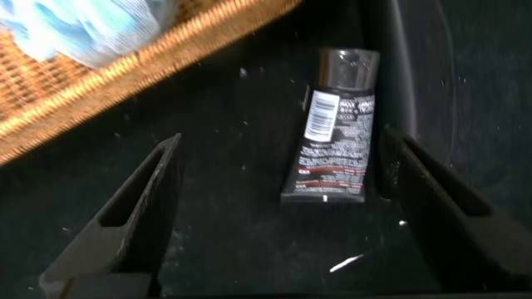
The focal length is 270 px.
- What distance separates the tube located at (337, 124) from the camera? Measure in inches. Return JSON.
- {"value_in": 7.7}
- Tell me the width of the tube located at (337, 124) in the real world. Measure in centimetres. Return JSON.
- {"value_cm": 5.0}
